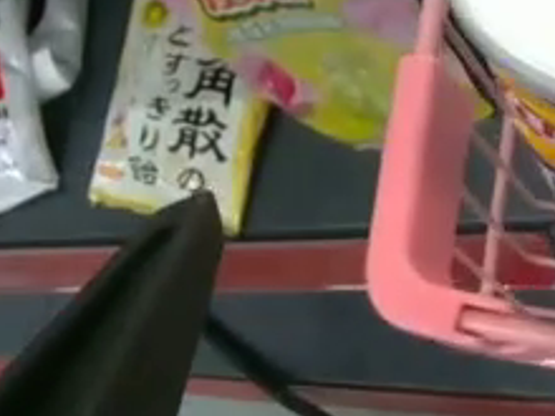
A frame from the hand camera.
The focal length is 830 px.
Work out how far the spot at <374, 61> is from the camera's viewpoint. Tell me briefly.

It's about 41.7 centimetres away.

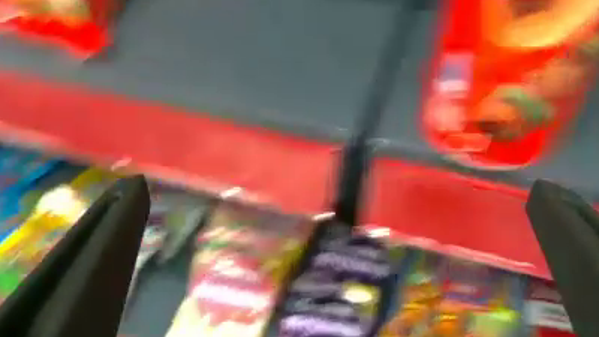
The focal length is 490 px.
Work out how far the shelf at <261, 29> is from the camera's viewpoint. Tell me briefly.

It's about 31.8 centimetres away.

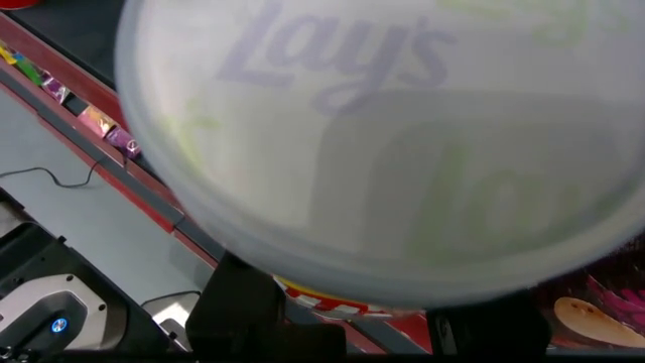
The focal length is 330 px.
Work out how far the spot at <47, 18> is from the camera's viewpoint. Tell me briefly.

It's about 44.4 centimetres away.

